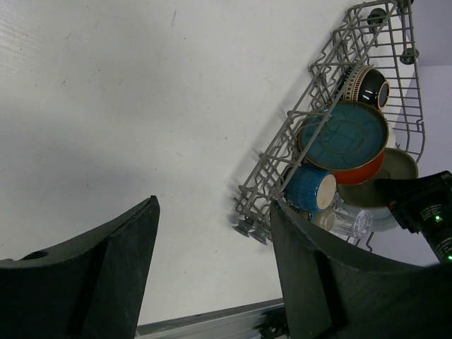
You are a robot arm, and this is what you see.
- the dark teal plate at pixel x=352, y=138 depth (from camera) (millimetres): 456
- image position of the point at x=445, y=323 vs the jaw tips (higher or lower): lower
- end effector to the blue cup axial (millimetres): 186
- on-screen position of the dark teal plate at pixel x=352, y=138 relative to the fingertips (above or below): above
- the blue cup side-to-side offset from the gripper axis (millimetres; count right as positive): 144
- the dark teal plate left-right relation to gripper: right
